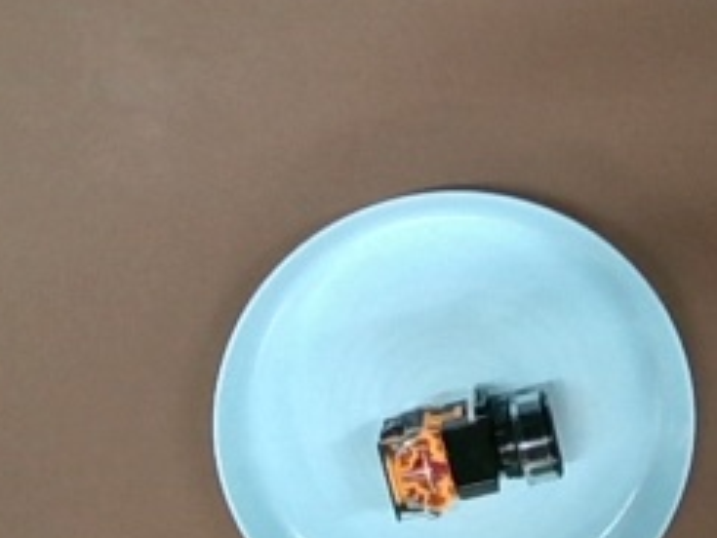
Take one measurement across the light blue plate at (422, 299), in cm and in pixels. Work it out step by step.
Actual size ≈ 18.4 cm
Edge pixels: (215, 422), (695, 422)
Size in the image = 695 - 215 = 480 px
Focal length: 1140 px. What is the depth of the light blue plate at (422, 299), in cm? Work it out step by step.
Distance from the camera = focal length × actual size / size in the image = 1140 × 18.4 / 480 = 43.7 cm
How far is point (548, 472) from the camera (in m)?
0.431
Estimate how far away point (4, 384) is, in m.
0.441
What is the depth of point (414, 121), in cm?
43.2
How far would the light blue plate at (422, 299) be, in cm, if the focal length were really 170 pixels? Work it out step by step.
Distance from the camera = focal length × actual size / size in the image = 170 × 18.4 / 480 = 6.5 cm
